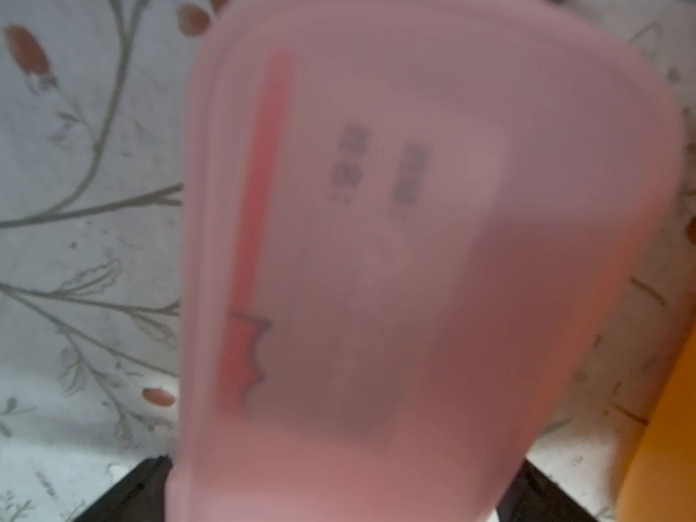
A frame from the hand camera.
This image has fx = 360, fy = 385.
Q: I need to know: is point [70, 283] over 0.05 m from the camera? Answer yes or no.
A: yes
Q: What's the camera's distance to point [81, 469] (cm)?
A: 9.6 cm
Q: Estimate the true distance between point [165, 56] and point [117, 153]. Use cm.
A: 1.9 cm
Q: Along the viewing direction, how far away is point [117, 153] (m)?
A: 0.068 m
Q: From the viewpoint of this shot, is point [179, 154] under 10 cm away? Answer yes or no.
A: yes
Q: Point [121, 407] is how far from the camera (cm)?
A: 8.8 cm
